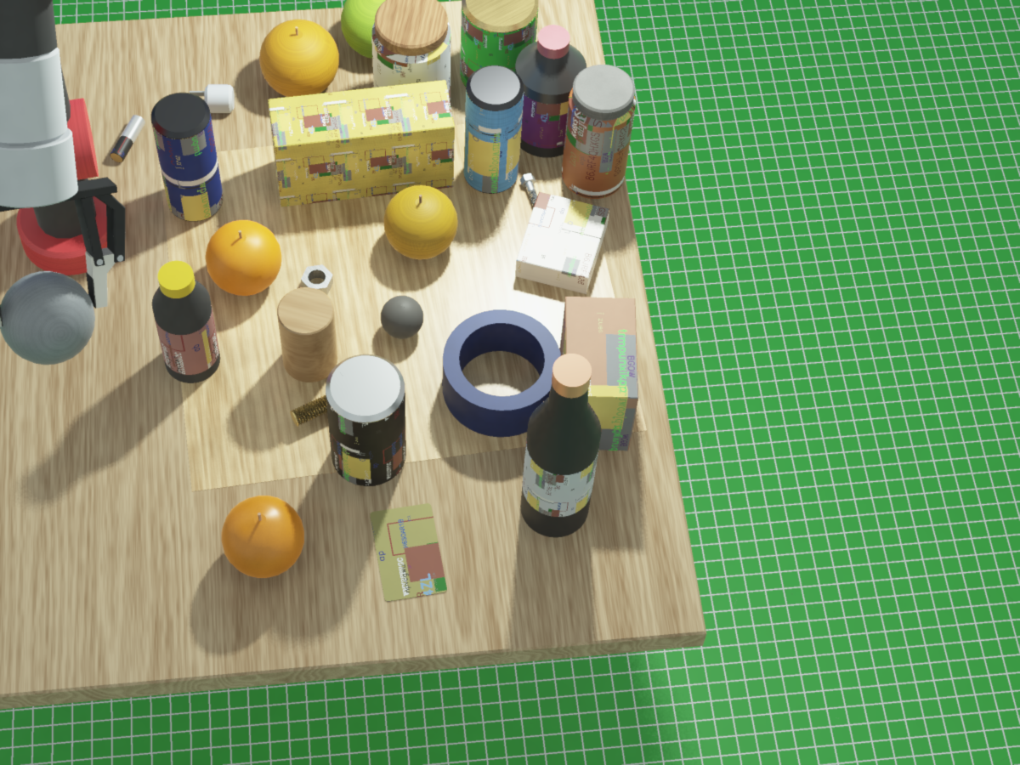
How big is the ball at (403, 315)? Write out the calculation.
Physical size ~ 3.8 cm
Edge pixels: (382, 326), (420, 307)
Size in the image = sqrt((420 - 382)**2 + (326 - 307)**2) = 42 px
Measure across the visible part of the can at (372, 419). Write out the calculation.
Physical size ~ 6.4 cm
Edge pixels: (328, 421), (404, 419)
Size in the image = sqrt((404 - 328)**2 + (421 - 419)**2) = 76 px
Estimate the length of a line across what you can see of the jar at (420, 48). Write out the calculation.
Physical size ~ 7.3 cm
Edge pixels: (372, 48), (449, 49)
Size in the image = sqrt((449 - 372)**2 + (49 - 48)**2) = 77 px
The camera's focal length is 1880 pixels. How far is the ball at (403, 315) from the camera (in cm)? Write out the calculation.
Depth = focal length * physical size / size in the image = 1880 * 3.8 / 42 = 170.1 cm
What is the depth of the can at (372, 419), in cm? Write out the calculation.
Depth = focal length * physical size / size in the image = 1880 * 6.4 / 76 = 158.3 cm
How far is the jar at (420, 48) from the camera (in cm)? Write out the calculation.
Depth = focal length * physical size / size in the image = 1880 * 7.3 / 77 = 178.2 cm
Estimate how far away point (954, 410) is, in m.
2.54
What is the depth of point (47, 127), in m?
1.26
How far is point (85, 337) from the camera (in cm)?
133.4
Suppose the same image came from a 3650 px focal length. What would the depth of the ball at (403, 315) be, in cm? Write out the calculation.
Depth = focal length * physical size / size in the image = 3650 * 3.8 / 42 = 330.2 cm
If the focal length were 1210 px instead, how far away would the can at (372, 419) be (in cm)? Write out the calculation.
Depth = focal length * physical size / size in the image = 1210 * 6.4 / 76 = 101.9 cm
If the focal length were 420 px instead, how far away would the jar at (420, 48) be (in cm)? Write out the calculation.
Depth = focal length * physical size / size in the image = 420 * 7.3 / 77 = 39.8 cm
